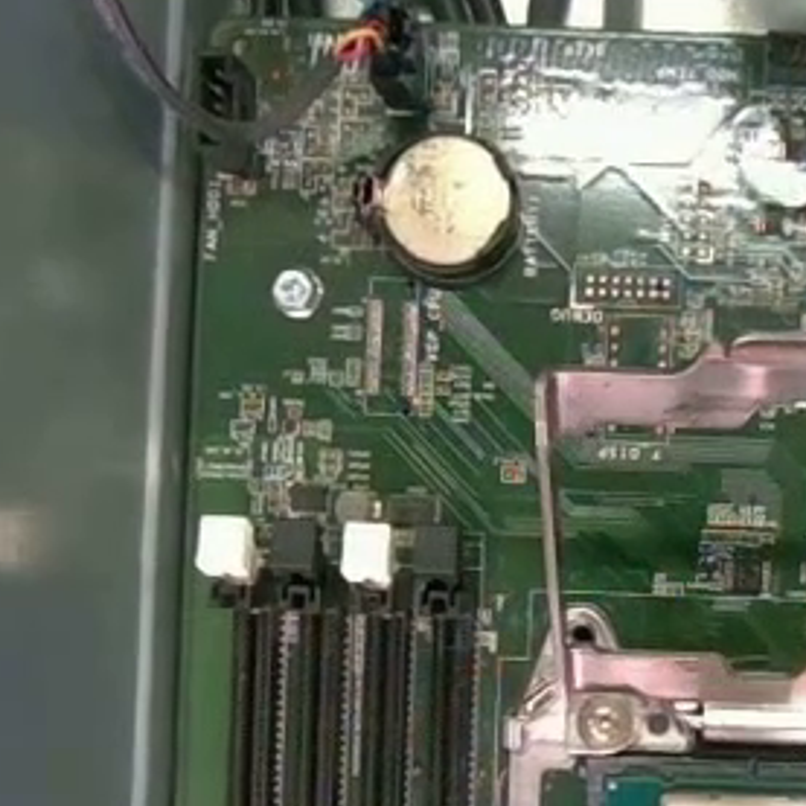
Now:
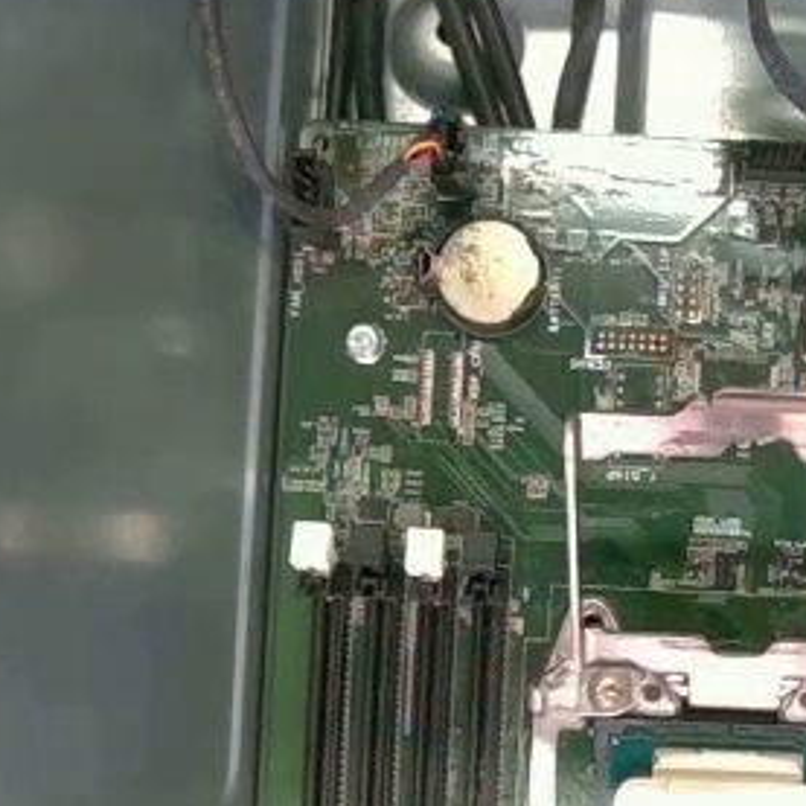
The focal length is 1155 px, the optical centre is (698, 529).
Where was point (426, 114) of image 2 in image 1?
[367, 4]
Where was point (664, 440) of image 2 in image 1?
[670, 407]
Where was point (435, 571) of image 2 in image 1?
[381, 576]
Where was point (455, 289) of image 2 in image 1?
[405, 222]
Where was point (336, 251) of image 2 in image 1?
[259, 179]
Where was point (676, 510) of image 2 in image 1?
[685, 496]
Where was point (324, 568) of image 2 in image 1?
[243, 574]
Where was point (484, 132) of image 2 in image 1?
[442, 29]
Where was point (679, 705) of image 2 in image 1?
[691, 739]
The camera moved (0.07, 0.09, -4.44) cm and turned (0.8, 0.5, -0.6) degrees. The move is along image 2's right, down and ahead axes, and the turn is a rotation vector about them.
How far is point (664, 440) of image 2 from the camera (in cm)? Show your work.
In image 1: (670, 407)
Lens distortion: small
Corrected for the turn = (670, 407) rotated by (-0.8, -0.5, 0.6) degrees = (661, 423)
Disparity in y = 423 - 440 = -17 px
Pixels from centre = 423 - 529 = -106 px
Depth = (focal length × move down - pixels from centre × move ahead) / disparity = (1155 × 0.09 - (-106) × (-4.44)) / (-17) = (103.95 - 470.64) / (-17) = -366.69 / (-17) = 21.6 cm
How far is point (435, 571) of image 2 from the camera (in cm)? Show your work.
In image 1: (381, 576)
Lens distortion: small
Corrected for the turn = (381, 576) rotated by (-0.8, -0.5, 0.6) degrees = (369, 589)
Disparity in x = 369 - 435 = -66 px
Pixels from centre = 369 - 698 = -329 px
Depth = (focal length × move right - pixels from centre × move ahead) / disparity = (1155 × 0.07 - (-329) × (-4.44)) / (-66) = (80.85 - 1460.76) / (-66) = -1379.91 / (-66) = 20.9 cm
